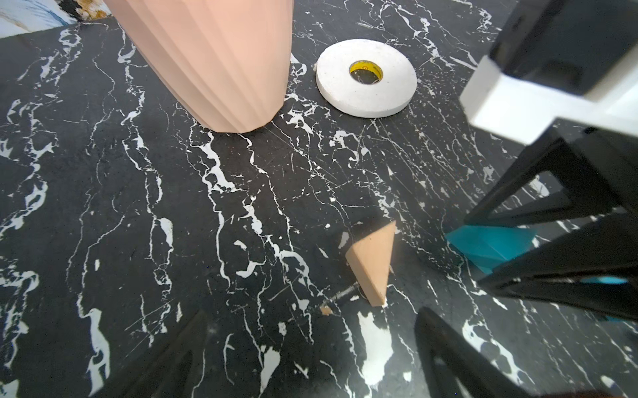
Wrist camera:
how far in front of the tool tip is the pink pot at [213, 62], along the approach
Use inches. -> Around 4.4 in forward.
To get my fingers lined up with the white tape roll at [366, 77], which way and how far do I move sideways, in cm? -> It's 6.7 cm to the right.
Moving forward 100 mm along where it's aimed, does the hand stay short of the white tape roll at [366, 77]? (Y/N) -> Y.
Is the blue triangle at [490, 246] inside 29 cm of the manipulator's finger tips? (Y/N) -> Y.
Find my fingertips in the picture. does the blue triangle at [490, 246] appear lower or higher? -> In the picture, the blue triangle at [490, 246] appears higher than the fingertips.
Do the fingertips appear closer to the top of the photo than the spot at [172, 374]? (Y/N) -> Y.
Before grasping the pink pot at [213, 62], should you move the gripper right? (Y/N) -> N.
